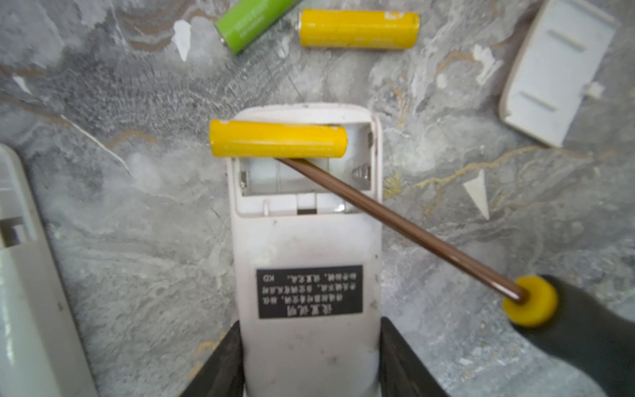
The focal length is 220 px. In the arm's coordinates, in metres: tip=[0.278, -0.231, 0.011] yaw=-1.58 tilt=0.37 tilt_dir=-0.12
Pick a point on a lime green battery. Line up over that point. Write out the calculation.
Lime green battery: at (250, 17)
Going straight down, the gripper lands at: (308, 333)
Offset right in the picture ≈ -0.020 m
Offset up in the picture ≈ 0.113 m
Picture right, in the arm's axes = (cos(yaw), sin(yaw)) = (cos(-1.58), sin(-1.58)) = (-0.009, -1.000)
Picture up, in the arm's axes = (-sin(yaw), cos(yaw)) = (1.000, -0.009)
Move = offset right · picture right + offset up · picture up = -0.020 · (-0.009, -1.000) + 0.113 · (1.000, -0.009) = (0.113, 0.019) m
Goal = tip + move = (0.278, -0.231) + (0.113, 0.019) = (0.391, -0.212) m
Distance to move = √(0.113² + 0.019²) = 0.115 m
Lined up before the move (within 0.02 m)? 0.115 ≥ 0.02, so no
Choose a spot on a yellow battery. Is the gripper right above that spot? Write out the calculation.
Yellow battery: at (327, 28)
Going straight down, the gripper lands at: (308, 333)
Offset right in the picture ≈ 0.008 m
Offset up in the picture ≈ 0.110 m
Picture right, in the arm's axes = (cos(yaw), sin(yaw)) = (cos(-1.58), sin(-1.58)) = (-0.009, -1.000)
Picture up, in the arm's axes = (-sin(yaw), cos(yaw)) = (1.000, -0.009)
Move = offset right · picture right + offset up · picture up = 0.008 · (-0.009, -1.000) + 0.110 · (1.000, -0.009) = (0.110, -0.009) m
Goal = tip + move = (0.278, -0.231) + (0.110, -0.009) = (0.388, -0.240) m
Distance to move = √(0.110² + (-0.009)²) = 0.110 m
Lined up (within 0.02 m)? 0.110 ≥ 0.02, so no
